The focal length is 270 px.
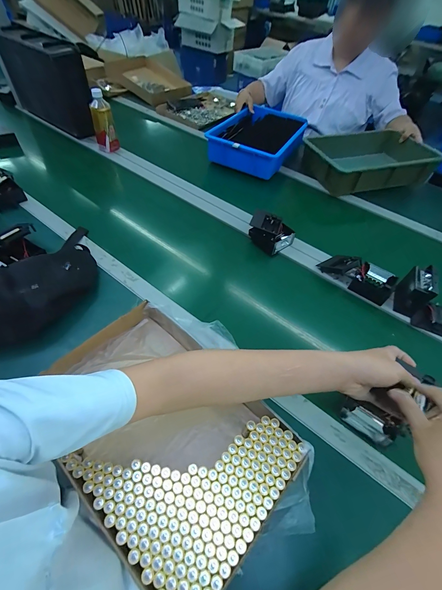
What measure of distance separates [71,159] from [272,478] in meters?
1.457

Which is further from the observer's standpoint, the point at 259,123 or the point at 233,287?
the point at 233,287

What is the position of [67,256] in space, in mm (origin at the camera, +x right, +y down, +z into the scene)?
(-338, -84, 604)

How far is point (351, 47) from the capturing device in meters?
1.155

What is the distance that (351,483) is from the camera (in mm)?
426

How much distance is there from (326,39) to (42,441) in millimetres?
1733

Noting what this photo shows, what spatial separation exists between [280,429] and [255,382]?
10.3 cm

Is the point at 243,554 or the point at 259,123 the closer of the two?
the point at 243,554

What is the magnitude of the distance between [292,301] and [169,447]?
1.235 meters

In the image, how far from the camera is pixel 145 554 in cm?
32.3

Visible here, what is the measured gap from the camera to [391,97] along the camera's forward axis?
1239 mm

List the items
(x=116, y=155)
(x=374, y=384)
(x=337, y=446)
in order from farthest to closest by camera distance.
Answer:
(x=116, y=155) → (x=337, y=446) → (x=374, y=384)

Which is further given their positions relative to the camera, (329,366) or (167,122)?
(167,122)

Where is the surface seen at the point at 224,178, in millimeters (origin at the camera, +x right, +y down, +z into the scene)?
(16, -476, 1126)

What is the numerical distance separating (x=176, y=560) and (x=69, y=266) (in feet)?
1.740

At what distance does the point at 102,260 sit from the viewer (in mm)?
678

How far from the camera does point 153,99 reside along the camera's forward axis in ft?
4.740

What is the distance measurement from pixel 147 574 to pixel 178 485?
0.087 metres

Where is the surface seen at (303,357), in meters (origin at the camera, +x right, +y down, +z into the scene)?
(0.116, 0.088, 0.386)

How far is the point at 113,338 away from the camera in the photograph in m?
0.527

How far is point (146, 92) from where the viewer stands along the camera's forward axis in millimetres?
1449

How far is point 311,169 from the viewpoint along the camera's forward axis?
1.131 meters

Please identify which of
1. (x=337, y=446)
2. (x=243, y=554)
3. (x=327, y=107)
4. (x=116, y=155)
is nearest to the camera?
(x=243, y=554)
